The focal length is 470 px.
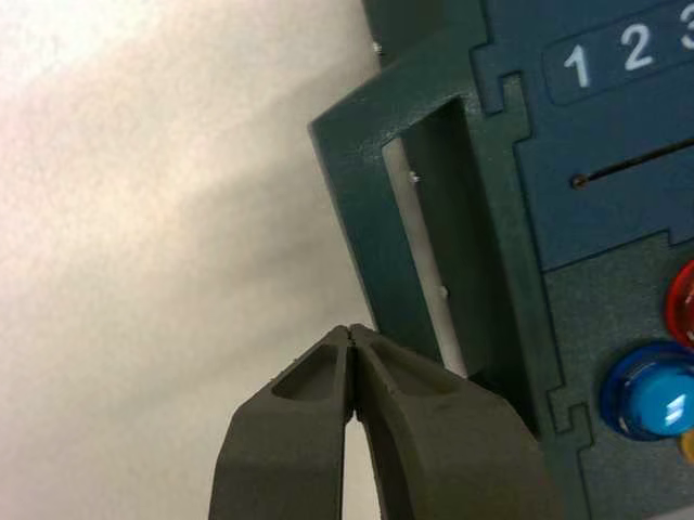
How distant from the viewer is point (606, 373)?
0.154 metres

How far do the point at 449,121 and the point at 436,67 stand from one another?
0.017 meters

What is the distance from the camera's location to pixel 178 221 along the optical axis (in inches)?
7.39

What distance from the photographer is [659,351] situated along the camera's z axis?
0.153 metres

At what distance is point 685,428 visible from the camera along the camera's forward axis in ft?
0.498

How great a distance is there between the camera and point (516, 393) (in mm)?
158

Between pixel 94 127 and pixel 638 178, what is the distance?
0.187 m

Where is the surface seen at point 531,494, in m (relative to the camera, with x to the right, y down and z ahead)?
(0.027, 0.035, 0.071)

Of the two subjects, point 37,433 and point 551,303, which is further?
point 37,433

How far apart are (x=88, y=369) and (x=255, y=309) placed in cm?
7.8

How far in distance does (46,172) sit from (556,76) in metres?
0.182

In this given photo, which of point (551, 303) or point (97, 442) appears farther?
point (97, 442)

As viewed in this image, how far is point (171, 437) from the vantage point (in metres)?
0.210

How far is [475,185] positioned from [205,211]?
107 mm

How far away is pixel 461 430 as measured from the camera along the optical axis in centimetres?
7.6

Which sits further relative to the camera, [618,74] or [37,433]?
[37,433]

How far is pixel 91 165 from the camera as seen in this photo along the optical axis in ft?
0.585

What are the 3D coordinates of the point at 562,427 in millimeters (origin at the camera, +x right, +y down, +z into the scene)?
(70, 55, 157)

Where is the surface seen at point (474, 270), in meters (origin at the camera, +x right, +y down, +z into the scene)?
(0.041, 0.003, 0.155)

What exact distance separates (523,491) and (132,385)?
0.180 metres

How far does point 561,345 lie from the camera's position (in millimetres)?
149
